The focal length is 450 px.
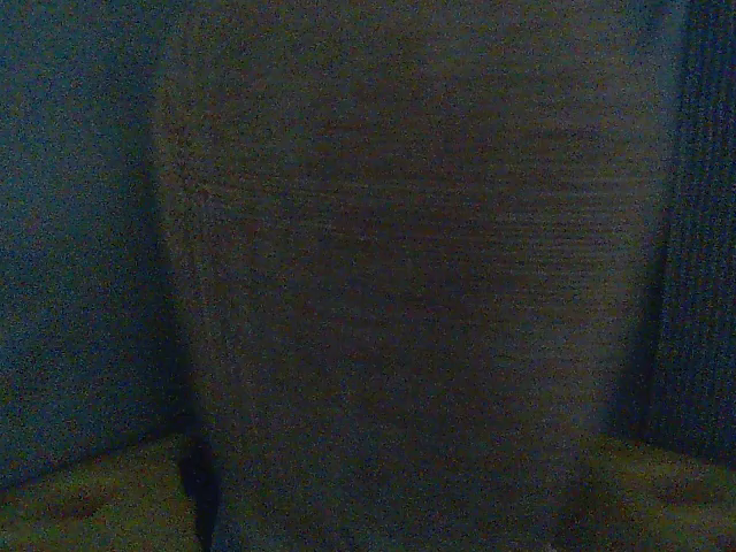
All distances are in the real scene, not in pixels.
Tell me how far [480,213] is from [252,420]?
51 mm

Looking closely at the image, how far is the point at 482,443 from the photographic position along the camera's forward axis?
0.07 metres

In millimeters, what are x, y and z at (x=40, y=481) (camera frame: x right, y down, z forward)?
(-51, 32, 68)

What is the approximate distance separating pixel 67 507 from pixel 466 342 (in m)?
0.07

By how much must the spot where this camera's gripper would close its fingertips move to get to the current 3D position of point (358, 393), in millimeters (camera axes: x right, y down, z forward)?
(-3, -16, -19)

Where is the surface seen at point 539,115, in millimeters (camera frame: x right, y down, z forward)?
(26, -25, 70)

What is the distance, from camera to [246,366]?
75 mm

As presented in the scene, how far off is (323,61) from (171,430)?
0.239 ft

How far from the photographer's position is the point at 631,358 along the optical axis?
0.266ft

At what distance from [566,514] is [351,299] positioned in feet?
0.18

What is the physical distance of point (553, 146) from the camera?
70 millimetres

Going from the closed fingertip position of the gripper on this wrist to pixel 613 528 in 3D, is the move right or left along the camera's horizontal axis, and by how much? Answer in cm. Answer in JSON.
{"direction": "right", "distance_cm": 3.4}

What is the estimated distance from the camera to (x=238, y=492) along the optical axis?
7.7 cm

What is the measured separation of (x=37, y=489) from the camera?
0.07 meters

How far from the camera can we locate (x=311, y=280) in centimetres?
7.4

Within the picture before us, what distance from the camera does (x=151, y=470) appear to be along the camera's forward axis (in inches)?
2.77

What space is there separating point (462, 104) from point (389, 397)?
48mm

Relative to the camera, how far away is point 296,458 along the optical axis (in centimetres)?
7.6

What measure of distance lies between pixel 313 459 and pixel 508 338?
38 millimetres

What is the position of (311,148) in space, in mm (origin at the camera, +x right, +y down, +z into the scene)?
(-10, -20, 71)

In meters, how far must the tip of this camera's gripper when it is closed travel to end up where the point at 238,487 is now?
0.03
